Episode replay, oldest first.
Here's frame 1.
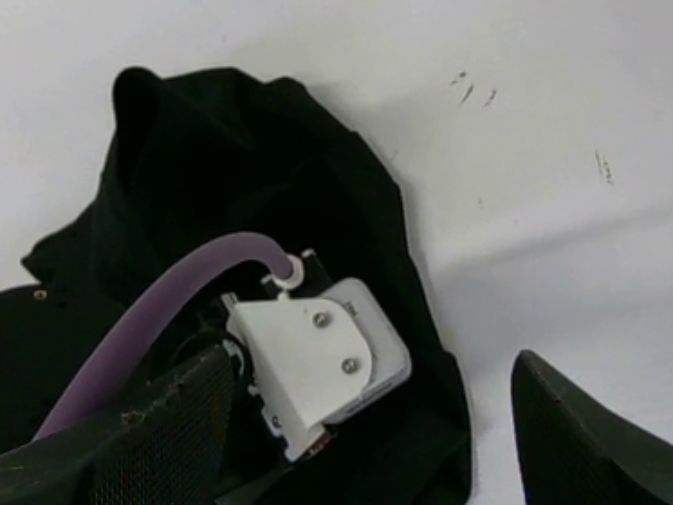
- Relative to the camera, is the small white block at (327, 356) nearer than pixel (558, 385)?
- no
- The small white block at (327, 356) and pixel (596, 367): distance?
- about 19.6 cm
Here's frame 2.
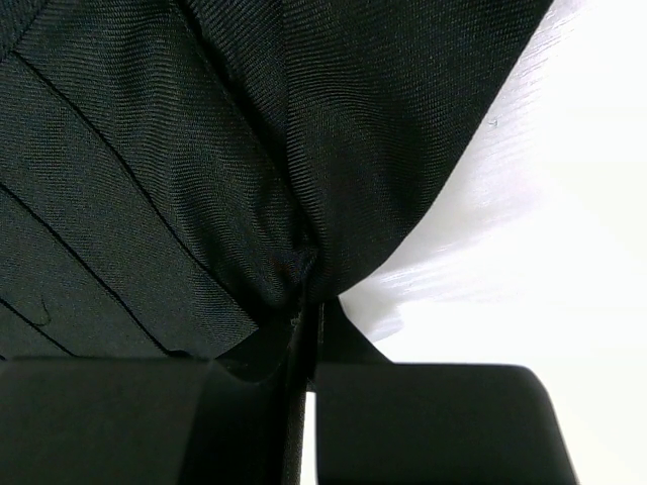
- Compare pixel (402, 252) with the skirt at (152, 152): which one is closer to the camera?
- the skirt at (152, 152)
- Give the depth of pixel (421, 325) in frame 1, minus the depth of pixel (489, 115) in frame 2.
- 29.3 cm
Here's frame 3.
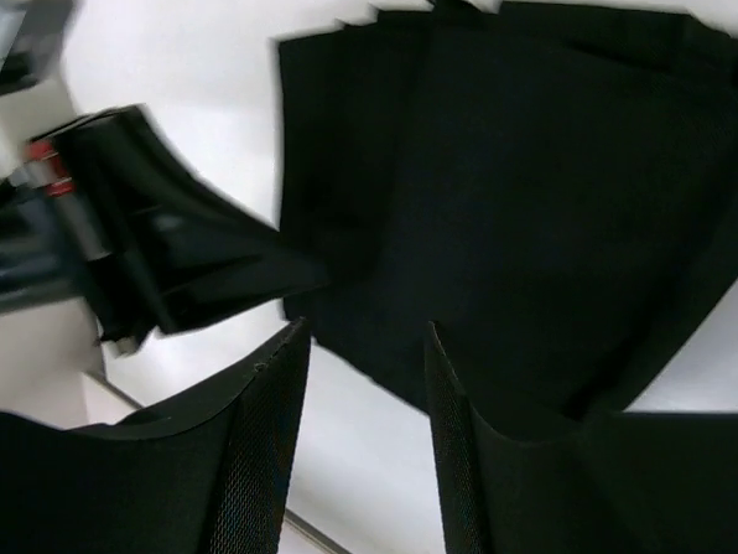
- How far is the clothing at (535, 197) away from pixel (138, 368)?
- about 58.2 cm
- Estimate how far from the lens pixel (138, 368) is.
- about 64.6 cm
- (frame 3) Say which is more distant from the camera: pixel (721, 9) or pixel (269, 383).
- pixel (721, 9)
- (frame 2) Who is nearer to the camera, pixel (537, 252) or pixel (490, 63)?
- pixel (490, 63)
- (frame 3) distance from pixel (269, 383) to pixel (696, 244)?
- about 19.9 cm
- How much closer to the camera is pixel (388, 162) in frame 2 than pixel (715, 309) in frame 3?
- 11.7 cm
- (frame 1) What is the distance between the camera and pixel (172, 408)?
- about 11.5 cm
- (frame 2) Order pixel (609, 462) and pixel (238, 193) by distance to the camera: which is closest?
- pixel (238, 193)
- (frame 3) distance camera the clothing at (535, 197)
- about 24.1 cm
